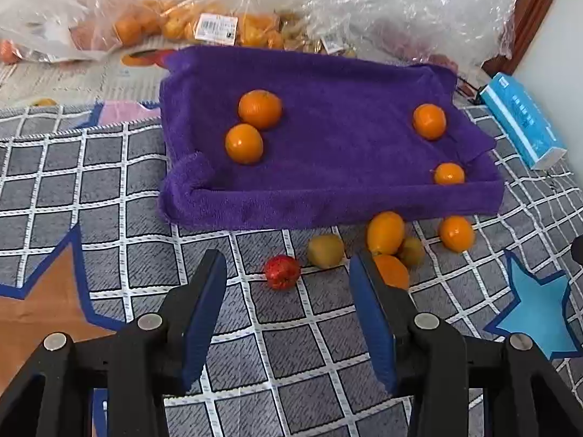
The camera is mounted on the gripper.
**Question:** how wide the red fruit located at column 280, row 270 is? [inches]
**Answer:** Approximately 1.0 inches

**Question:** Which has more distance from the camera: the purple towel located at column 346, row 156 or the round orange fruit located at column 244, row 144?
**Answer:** The purple towel

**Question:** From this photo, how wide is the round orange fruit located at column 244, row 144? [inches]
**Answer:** Approximately 1.2 inches

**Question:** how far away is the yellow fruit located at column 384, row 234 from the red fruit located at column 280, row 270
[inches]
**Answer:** Approximately 3.5 inches

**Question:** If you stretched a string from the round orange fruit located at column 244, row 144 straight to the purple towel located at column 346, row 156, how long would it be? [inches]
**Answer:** Approximately 4.2 inches

